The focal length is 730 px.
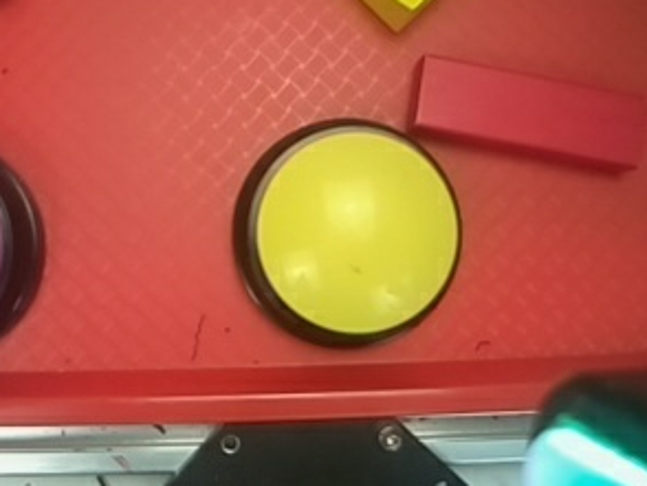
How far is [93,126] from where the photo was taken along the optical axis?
283 millimetres

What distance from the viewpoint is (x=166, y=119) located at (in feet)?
0.940

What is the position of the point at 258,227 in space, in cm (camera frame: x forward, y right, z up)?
(26.0, -2.3, 0.5)

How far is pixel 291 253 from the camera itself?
259mm

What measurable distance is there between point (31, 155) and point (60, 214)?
0.088ft

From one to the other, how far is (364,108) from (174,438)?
15.2 cm

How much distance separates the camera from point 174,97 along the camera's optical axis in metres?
0.287

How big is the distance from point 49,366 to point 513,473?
0.619 feet

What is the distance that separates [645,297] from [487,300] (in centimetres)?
6.6

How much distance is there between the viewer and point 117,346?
0.280 meters

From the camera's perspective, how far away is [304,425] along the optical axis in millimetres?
274

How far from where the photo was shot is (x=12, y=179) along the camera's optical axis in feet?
0.878

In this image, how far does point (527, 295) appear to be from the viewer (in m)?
0.297

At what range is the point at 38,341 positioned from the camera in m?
0.277

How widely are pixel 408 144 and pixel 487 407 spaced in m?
0.105

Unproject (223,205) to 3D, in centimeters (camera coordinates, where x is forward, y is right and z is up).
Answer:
(28.7, -3.9, 1.5)

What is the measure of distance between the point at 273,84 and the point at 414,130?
59 millimetres

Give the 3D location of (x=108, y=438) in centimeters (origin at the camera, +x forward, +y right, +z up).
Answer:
(28.0, -8.4, -7.7)
